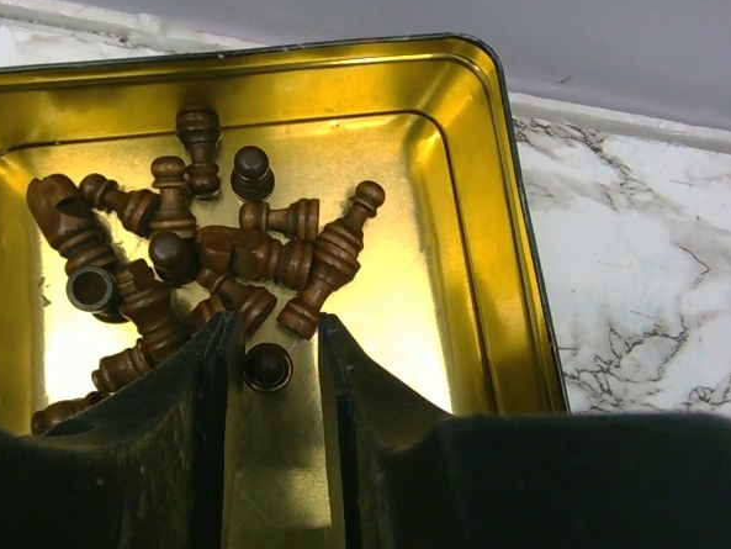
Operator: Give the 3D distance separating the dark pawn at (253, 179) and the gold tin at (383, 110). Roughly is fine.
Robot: About 6 cm.
